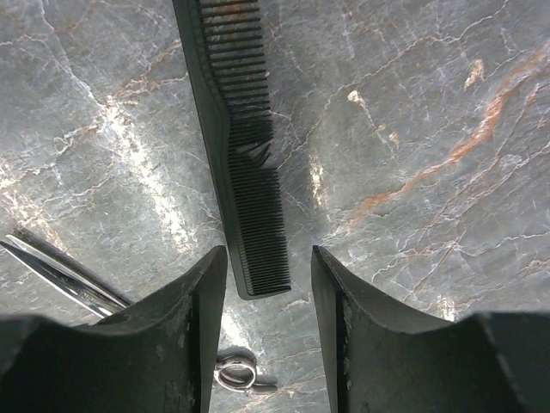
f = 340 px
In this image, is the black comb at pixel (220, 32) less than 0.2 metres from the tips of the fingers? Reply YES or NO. YES
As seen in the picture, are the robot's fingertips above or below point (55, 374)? above
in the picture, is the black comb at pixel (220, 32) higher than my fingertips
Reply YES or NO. YES
